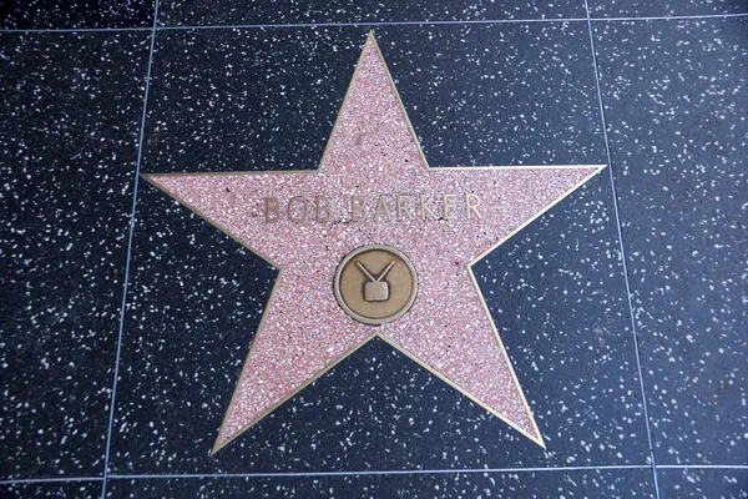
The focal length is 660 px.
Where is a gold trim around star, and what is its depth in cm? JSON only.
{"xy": [373, 334], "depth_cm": 123.8}
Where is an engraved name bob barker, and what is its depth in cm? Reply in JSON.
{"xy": [375, 210], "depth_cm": 128.7}
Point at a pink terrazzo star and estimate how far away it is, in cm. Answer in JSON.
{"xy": [415, 233], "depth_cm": 127.5}
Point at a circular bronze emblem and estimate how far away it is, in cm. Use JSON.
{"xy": [375, 283], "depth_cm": 124.5}
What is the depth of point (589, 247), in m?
1.282
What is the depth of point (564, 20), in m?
1.392
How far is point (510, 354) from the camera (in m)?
1.230
